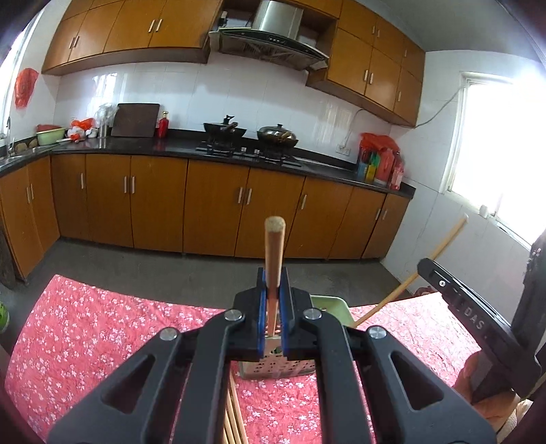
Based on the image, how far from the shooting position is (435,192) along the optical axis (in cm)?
143.8

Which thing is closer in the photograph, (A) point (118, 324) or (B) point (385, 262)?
(A) point (118, 324)

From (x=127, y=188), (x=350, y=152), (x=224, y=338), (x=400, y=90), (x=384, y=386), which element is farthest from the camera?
(x=350, y=152)

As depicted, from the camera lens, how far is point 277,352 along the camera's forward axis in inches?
8.76

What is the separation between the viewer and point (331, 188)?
1.45 m

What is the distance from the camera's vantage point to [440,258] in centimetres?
135.3

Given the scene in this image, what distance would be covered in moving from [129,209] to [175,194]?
0.36 metres

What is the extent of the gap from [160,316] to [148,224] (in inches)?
44.44

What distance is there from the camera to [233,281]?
4.484 feet

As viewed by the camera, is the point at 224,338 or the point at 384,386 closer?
the point at 384,386

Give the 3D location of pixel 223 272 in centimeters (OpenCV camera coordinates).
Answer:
(-34.3, 34.5, 142.8)

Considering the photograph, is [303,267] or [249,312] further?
[303,267]

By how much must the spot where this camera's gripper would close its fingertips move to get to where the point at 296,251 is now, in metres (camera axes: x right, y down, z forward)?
(0.187, 0.186, 1.507)

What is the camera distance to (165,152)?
107.9 cm

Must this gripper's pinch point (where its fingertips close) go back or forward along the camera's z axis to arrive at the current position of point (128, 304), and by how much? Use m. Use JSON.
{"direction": "forward", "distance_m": 0.181}

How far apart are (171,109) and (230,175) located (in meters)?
0.89

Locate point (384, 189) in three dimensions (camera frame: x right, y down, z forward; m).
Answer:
(0.952, -0.286, 1.581)

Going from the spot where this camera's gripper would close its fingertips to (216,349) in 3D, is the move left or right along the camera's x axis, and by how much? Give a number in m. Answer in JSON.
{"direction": "left", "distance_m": 0.018}

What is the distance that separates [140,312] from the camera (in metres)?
0.31

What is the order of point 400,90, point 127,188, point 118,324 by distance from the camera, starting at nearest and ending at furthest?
point 118,324
point 127,188
point 400,90

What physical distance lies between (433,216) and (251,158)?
160.8 cm

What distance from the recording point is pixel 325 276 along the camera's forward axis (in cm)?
164.2

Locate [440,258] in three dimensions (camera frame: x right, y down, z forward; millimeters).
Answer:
(1442, 304, 1349)

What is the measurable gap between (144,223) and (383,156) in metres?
2.06

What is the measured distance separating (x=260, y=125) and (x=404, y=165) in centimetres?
148.8

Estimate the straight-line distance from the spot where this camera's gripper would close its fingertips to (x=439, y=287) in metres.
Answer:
0.15

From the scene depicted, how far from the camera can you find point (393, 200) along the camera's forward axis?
1652mm
